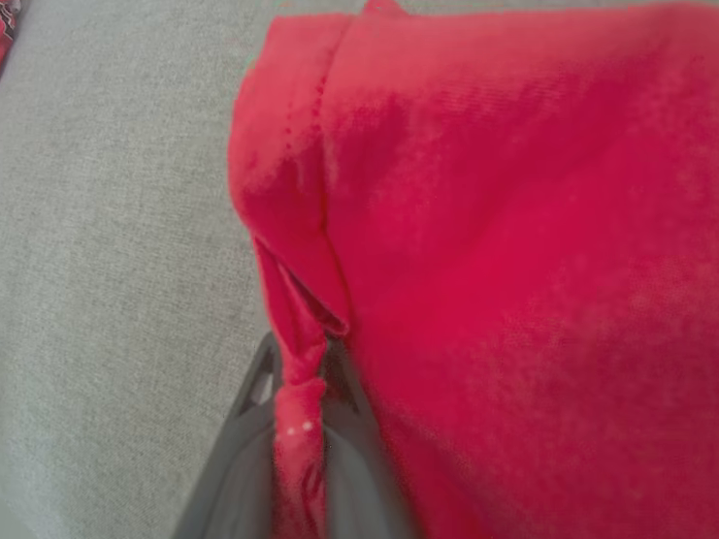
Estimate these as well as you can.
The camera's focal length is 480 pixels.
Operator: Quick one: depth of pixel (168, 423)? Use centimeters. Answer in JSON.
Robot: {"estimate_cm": 14.8}
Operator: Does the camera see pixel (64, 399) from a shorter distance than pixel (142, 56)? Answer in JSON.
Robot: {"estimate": true}
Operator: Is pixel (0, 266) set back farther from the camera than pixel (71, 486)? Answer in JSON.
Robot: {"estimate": true}
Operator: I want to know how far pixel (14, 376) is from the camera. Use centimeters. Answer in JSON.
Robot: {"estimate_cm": 20.8}
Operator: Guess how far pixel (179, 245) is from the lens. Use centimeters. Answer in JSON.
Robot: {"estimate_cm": 16.8}
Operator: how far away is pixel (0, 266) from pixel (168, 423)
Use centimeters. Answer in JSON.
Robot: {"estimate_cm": 16.8}
